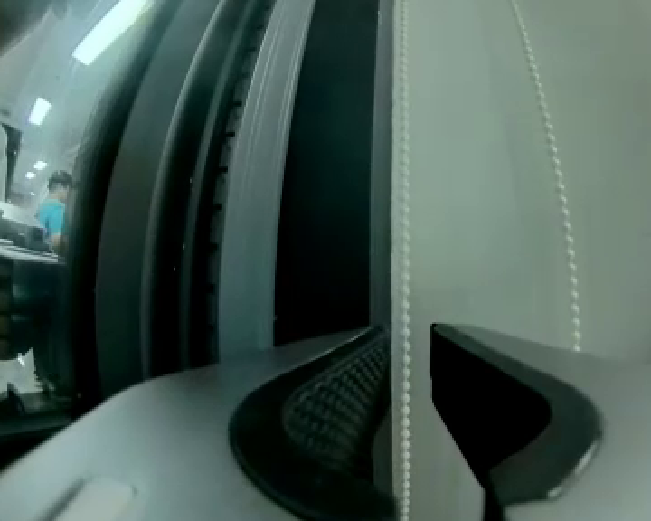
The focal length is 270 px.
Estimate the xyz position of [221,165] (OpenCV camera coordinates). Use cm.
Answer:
(-4.2, -3.5, 10.5)

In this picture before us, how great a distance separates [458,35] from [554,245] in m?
0.151

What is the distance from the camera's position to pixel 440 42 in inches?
5.08

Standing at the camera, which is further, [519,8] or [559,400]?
[519,8]

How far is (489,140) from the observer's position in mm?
122

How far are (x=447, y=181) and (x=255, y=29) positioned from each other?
0.416 ft

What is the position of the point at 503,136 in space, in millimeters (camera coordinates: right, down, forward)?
(97, -67, 118)

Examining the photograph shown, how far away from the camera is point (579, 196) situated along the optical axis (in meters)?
0.104

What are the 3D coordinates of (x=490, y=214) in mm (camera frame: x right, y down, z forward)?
(87, -22, 125)

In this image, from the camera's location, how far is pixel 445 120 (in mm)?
130

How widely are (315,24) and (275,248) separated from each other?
0.134 meters

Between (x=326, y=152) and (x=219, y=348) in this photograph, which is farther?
(x=326, y=152)

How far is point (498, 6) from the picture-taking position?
0.111 metres

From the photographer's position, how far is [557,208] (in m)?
0.110

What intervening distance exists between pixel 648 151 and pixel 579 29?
0.326 feet

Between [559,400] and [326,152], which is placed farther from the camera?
[326,152]

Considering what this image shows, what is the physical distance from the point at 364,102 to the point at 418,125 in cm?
3.8

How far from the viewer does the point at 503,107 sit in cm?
11.6

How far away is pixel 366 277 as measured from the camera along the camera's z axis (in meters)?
0.118

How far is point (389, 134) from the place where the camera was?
0.436ft

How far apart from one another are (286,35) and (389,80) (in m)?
0.062
